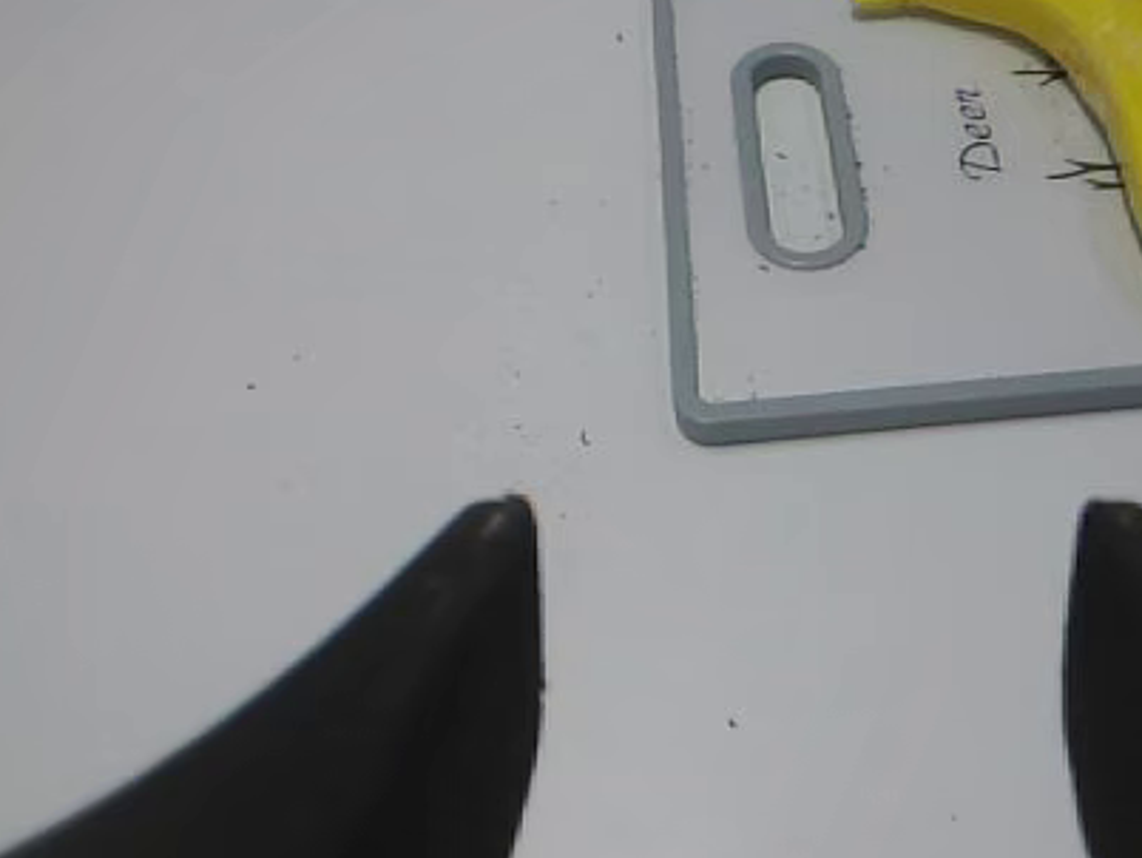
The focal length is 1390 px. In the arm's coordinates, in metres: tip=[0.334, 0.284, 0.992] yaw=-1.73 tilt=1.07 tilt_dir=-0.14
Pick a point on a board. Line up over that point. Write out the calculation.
Board: pixel (717, 279)
Where the gripper would land: below the image
Error right in the image: about -0.030 m
Error up in the image: about 0.225 m
Image right, in the arm's axes = (cos(yaw), sin(yaw)) = (cos(-1.73), sin(-1.73)) = (-0.159, -0.987)
Image up, in the arm's axes = (-sin(yaw), cos(yaw)) = (0.987, -0.159)
Move = error right * image right + error up * image up = -0.030 * (-0.159, -0.987) + 0.225 * (0.987, -0.159) = (0.227, -0.006) m
Target = tip + move = (0.334, 0.284) + (0.227, -0.006) = (0.561, 0.278) m
Length of the move = sqrt(0.227^2 + (-0.006)^2) = 0.227 m
Lined up to begin with (within 0.02 m)? 0.227 >= 0.02, so no
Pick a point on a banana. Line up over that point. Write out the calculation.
Banana: pixel (1089, 86)
Where the gripper would land: below the image
Error right in the image: about 0.095 m
Error up in the image: about 0.294 m
Image right, in the arm's axes = (cos(yaw), sin(yaw)) = (cos(-1.73), sin(-1.73)) = (-0.159, -0.987)
Image up, in the arm's axes = (-sin(yaw), cos(yaw)) = (0.987, -0.159)
Move = error right * image right + error up * image up = 0.095 * (-0.159, -0.987) + 0.294 * (0.987, -0.159) = (0.275, -0.141) m
Target = tip + move = (0.334, 0.284) + (0.275, -0.141) = (0.609, 0.143) m
Length of the move = sqrt(0.275^2 + (-0.141)^2) = 0.309 m
Lined up to begin with (within 0.02 m)? 0.309 >= 0.02, so no
